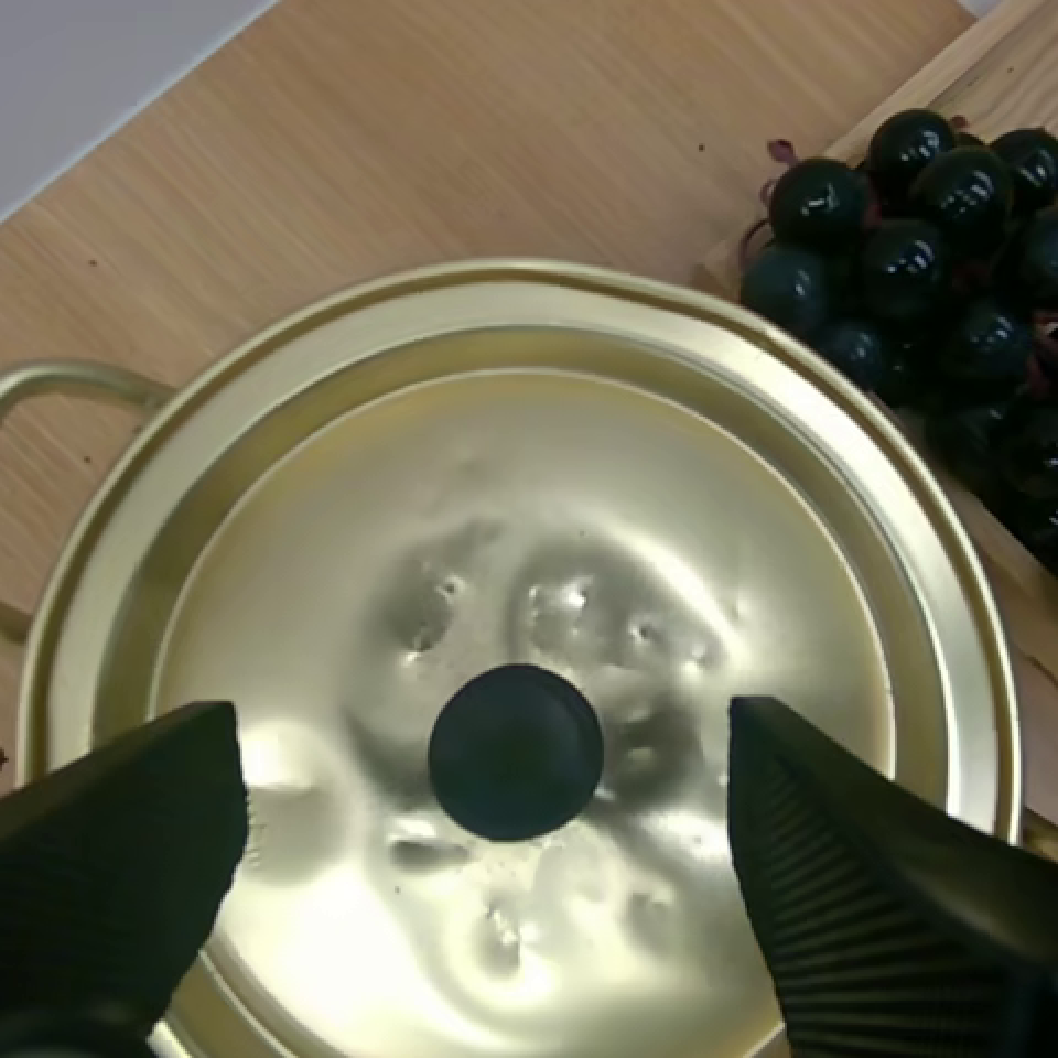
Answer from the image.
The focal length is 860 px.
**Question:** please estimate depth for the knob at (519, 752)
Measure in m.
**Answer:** The range from the camera to the knob at (519, 752) is 0.136 meters.

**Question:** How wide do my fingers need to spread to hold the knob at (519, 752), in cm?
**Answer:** The width of the knob at (519, 752) is 2.8 centimeters.

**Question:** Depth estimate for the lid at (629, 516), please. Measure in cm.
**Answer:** The lid at (629, 516) is at a depth of 15.1 centimeters.

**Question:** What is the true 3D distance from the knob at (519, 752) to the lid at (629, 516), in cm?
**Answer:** Straight-line distance, the knob at (519, 752) to the lid at (629, 516): 4.5 centimeters.

